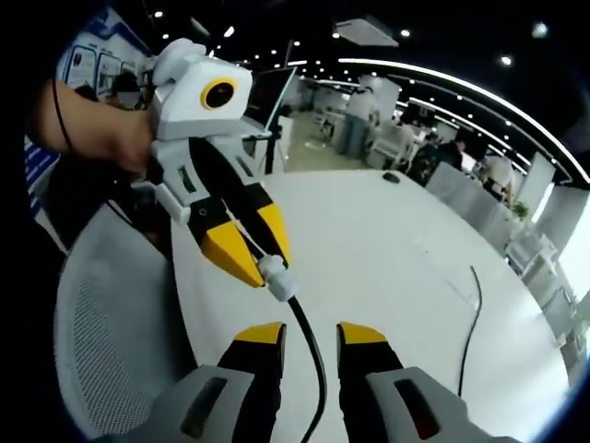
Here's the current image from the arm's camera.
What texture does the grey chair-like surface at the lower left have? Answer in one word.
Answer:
Mesh
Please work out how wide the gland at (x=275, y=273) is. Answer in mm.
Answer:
18 mm.
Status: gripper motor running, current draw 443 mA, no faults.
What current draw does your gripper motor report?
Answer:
443 mA
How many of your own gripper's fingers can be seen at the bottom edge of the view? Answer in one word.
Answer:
Two
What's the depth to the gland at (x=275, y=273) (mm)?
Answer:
118 mm.
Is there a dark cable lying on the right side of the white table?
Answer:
Yes, a thin dark cable is lying on the right side of the table.
